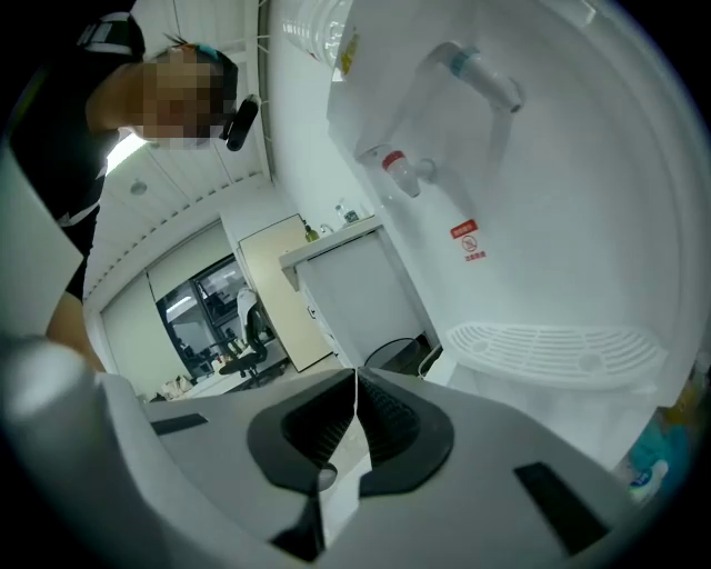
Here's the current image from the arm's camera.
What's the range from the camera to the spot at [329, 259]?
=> 67.7 cm
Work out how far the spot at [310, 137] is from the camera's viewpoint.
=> 90.1 cm
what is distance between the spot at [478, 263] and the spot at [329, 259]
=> 57.6 cm
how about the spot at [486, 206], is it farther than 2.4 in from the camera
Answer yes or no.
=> yes
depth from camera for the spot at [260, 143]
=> 161.4 cm
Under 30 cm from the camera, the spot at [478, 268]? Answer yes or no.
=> yes
